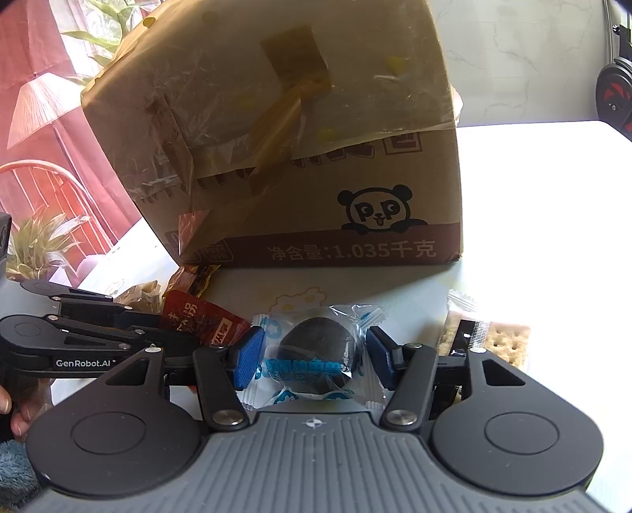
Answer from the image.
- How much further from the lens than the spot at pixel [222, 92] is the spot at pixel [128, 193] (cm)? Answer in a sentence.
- The spot at pixel [128, 193] is more remote from the camera than the spot at pixel [222, 92] by 10.2 centimeters.
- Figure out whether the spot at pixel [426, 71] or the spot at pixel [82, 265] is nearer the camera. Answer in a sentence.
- Comparing the spot at pixel [82, 265] and the spot at pixel [426, 71], the smaller distance from the camera belongs to the spot at pixel [426, 71].
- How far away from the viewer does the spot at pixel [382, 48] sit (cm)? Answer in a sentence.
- Seen from the camera, the spot at pixel [382, 48] lies at a depth of 10.9 centimeters.
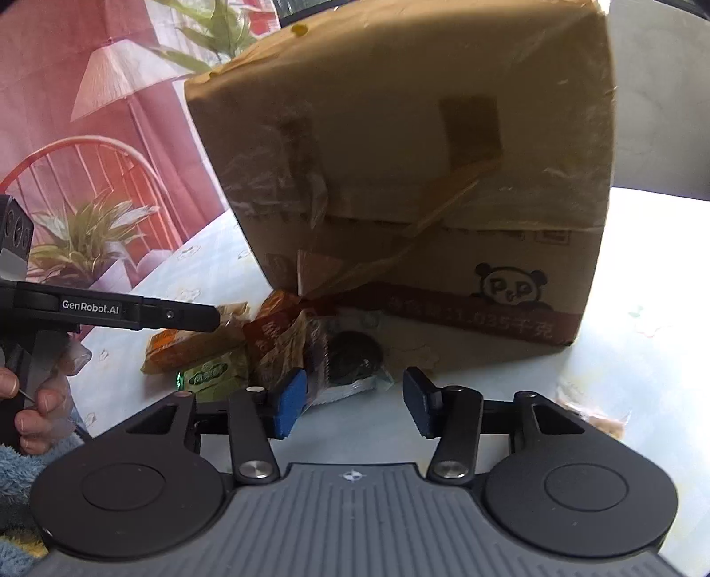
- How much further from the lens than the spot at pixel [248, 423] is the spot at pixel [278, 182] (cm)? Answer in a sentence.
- The spot at pixel [278, 182] is more remote from the camera than the spot at pixel [248, 423] by 15.4 centimeters.
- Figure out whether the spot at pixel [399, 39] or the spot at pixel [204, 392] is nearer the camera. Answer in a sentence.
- Comparing the spot at pixel [204, 392] and the spot at pixel [399, 39], the smaller distance from the camera belongs to the spot at pixel [399, 39].
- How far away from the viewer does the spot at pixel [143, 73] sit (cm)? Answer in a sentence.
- Seen from the camera, the spot at pixel [143, 73] lies at a depth of 41.8 centimeters.
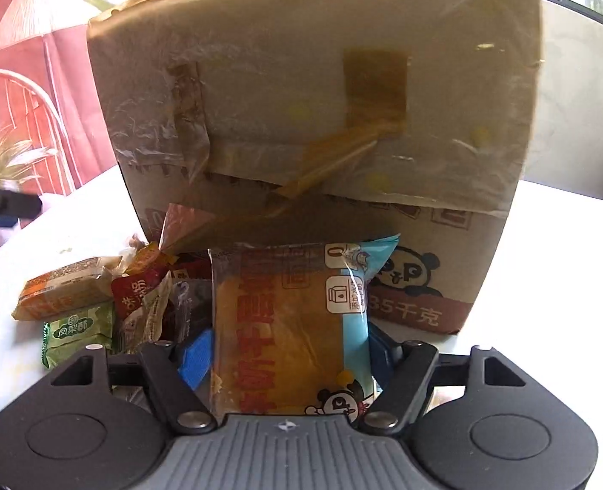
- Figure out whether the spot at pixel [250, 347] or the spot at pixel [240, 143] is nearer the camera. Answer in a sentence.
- Comparing the spot at pixel [240, 143] and the spot at pixel [250, 347], the smaller distance from the camera belongs to the spot at pixel [250, 347].
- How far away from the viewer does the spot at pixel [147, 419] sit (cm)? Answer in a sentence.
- Seen from the camera, the spot at pixel [147, 419] lies at a depth of 5.2 centimeters.
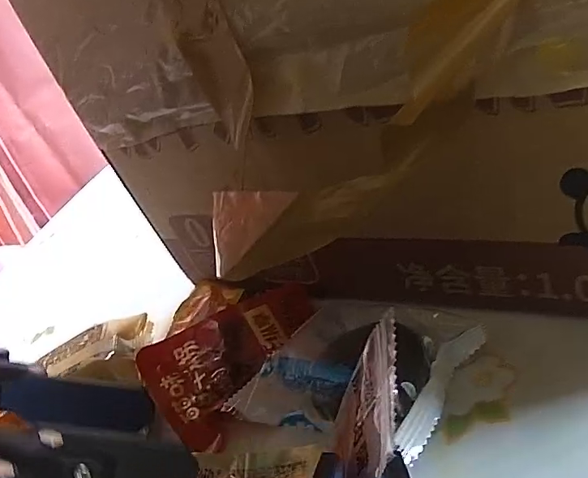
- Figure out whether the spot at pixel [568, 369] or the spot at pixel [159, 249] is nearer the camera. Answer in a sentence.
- Comparing the spot at pixel [159, 249] and the spot at pixel [568, 369], the smaller distance from the camera belongs to the spot at pixel [568, 369].
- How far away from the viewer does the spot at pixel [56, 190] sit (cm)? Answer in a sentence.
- Seen from the camera, the spot at pixel [56, 190] lies at a depth of 64.4 centimeters.
